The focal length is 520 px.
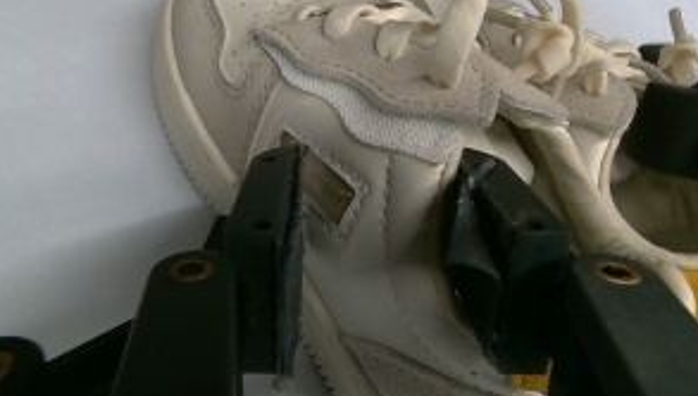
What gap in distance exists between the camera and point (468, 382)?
0.304ft

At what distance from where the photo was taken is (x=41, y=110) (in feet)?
0.440

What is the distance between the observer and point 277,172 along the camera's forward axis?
0.090m

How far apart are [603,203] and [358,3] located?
67 mm

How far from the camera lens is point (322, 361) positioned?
0.366 feet

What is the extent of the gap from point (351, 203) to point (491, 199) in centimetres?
2.6

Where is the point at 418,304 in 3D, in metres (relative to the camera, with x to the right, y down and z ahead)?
(0.012, 0.018, 0.092)

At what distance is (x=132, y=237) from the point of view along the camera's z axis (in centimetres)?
13.0

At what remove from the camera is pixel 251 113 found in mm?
116

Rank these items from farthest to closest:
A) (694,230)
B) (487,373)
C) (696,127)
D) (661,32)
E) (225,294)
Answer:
(661,32)
(694,230)
(696,127)
(487,373)
(225,294)

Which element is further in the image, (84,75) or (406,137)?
(84,75)

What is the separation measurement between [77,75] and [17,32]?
0.069ft

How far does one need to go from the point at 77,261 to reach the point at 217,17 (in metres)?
0.069

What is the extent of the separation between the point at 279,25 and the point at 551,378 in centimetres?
8.5

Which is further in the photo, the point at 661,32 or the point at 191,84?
the point at 661,32

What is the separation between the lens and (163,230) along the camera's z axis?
13.4cm

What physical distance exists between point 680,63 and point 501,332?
127mm

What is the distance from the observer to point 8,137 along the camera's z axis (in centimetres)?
12.7

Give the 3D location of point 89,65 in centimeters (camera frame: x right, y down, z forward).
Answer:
(-7.7, -3.9, 14.6)

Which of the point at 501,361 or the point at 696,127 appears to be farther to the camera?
the point at 696,127

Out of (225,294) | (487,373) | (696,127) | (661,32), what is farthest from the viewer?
(661,32)

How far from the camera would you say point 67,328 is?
11.4 cm

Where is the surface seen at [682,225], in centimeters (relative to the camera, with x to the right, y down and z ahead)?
(9.2, 0.7, 14.6)
